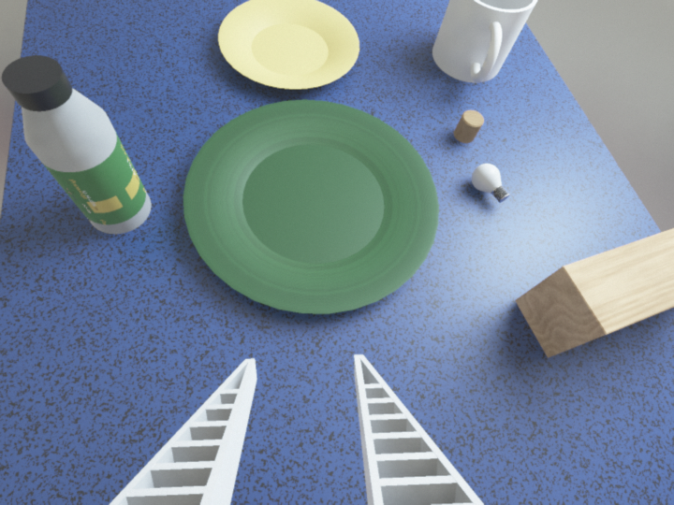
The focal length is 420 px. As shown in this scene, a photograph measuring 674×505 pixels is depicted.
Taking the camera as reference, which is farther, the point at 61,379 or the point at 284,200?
the point at 284,200

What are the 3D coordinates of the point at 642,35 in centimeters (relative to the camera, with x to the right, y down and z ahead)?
(131.7, -93.8, 179.7)

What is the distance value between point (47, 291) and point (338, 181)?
249mm

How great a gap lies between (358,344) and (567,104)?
373 millimetres

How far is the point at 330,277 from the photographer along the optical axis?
334mm

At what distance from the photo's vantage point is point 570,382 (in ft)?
1.071

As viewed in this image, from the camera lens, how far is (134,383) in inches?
11.48

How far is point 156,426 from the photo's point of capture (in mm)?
281

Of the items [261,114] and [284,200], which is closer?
[284,200]

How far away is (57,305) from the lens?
12.21 inches

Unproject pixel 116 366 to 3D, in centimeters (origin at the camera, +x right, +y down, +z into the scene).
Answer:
(-15.6, 8.1, 29.6)

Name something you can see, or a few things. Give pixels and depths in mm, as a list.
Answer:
- bulb (489, 181): 382 mm
- plate (311, 207): 368 mm
- block (601, 294): 285 mm
- mug (475, 35): 423 mm
- bottle (77, 145): 255 mm
- cylinder (468, 126): 407 mm

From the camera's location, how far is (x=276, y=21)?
47.3cm

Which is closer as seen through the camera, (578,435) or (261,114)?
(578,435)

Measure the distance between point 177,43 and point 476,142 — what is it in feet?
1.097

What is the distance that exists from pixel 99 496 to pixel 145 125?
0.305 metres

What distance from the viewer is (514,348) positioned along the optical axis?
334mm

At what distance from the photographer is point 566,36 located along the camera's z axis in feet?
5.692
